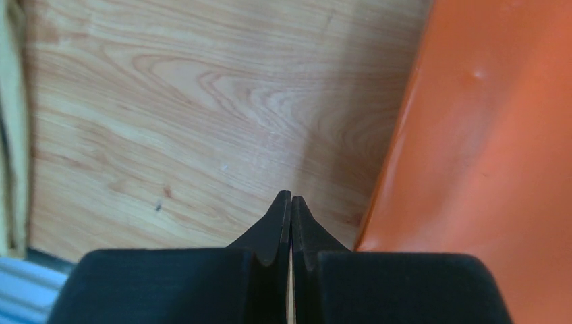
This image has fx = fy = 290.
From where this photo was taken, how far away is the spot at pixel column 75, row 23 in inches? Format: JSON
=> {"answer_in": 6.8}
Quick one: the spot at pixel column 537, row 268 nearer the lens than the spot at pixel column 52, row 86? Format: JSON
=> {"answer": true}
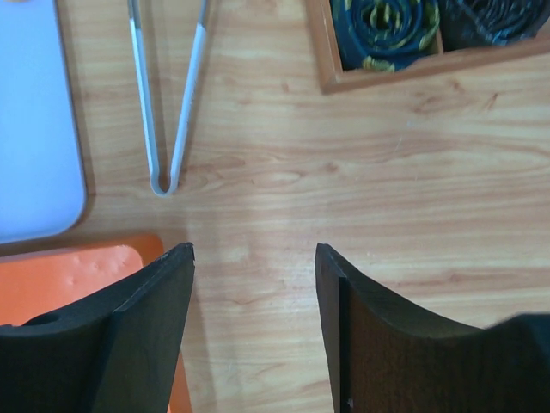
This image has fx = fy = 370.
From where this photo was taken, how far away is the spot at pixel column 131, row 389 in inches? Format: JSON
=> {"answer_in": 3.2}
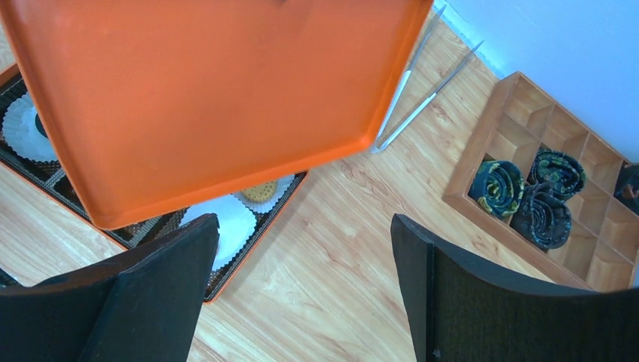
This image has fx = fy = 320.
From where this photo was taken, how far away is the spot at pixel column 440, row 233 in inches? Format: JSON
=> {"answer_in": 19.8}
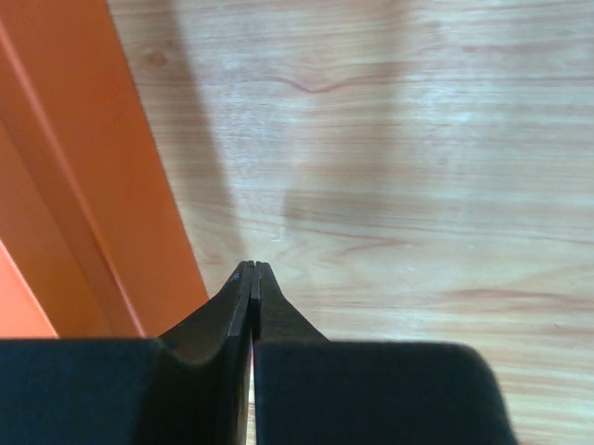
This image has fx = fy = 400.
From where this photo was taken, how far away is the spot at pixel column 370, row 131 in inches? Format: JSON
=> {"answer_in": 5.7}
